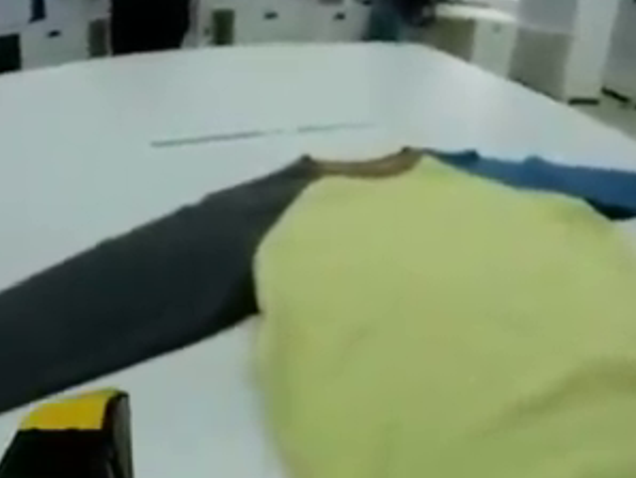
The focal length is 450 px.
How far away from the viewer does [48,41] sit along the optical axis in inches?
73.43

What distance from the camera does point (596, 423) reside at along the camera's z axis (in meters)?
0.201

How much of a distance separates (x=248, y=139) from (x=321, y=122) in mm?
110

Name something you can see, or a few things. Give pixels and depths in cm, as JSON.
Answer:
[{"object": "garment", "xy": [479, 385], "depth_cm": 23.1}, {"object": "white table", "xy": [9, 161], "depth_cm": 46.4}]

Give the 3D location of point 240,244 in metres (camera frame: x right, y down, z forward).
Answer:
(-0.060, 0.004, 0.345)

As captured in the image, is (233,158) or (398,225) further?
(233,158)

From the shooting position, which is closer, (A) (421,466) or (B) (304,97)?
(A) (421,466)

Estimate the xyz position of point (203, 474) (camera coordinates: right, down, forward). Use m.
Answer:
(-0.057, 0.110, 0.189)

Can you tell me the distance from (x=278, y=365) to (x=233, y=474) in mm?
70

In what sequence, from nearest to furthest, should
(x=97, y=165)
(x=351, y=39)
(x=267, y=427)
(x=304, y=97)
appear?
(x=267, y=427) < (x=97, y=165) < (x=304, y=97) < (x=351, y=39)

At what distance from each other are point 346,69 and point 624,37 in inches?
193.93

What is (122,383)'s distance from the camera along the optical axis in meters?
0.231

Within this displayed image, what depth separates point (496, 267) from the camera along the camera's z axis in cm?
31.9

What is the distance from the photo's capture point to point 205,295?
11.66 inches

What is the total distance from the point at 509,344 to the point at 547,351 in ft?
0.084

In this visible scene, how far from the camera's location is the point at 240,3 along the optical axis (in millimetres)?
2206

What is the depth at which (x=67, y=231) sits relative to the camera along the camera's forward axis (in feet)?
1.149

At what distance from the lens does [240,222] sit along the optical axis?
369 millimetres
